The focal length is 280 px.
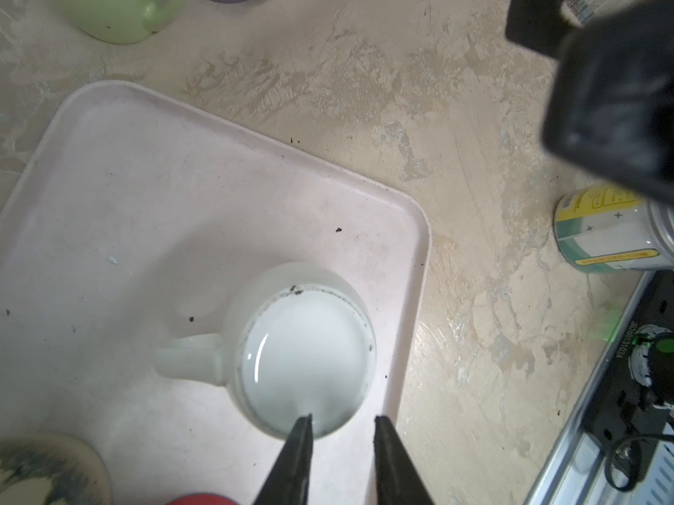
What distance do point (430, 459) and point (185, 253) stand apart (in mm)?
232

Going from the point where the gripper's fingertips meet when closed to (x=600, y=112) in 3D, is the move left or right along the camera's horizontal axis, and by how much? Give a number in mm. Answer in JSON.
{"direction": "right", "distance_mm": 33}

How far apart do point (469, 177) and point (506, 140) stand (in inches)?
2.49

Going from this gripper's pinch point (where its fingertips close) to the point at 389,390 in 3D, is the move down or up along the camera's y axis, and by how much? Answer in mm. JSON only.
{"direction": "down", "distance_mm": 49}

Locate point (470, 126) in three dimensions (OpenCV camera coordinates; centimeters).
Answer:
(13.2, -11.7, 27.2)

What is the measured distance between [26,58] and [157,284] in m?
0.171

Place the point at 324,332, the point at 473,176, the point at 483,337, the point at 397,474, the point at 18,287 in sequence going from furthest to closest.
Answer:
1. the point at 473,176
2. the point at 483,337
3. the point at 18,287
4. the point at 324,332
5. the point at 397,474

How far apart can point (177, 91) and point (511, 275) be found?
31.6 cm

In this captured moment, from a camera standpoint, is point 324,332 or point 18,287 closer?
point 324,332

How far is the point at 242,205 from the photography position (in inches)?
8.25

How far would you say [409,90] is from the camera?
0.856ft

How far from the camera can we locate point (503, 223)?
26.6 centimetres

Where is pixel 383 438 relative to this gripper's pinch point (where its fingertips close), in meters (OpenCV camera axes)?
(0.011, 0.000, -0.017)

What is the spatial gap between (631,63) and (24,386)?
0.891ft

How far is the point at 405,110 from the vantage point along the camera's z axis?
0.257 m

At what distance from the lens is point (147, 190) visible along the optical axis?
197 mm

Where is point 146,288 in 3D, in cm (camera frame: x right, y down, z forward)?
(-12.4, 2.2, 19.0)

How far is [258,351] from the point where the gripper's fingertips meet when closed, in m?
0.034

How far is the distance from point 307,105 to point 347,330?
7.59 inches

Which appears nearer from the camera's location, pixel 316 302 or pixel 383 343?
pixel 316 302

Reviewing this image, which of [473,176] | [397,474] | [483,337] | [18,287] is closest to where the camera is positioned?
[397,474]

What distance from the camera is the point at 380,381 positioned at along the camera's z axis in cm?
21.7

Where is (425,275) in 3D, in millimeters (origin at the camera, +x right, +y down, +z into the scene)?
(70, 17, 223)

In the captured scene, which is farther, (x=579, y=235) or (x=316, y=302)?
(x=579, y=235)

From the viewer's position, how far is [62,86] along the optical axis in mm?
196

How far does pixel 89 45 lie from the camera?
0.203m

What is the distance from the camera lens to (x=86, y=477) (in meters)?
0.150
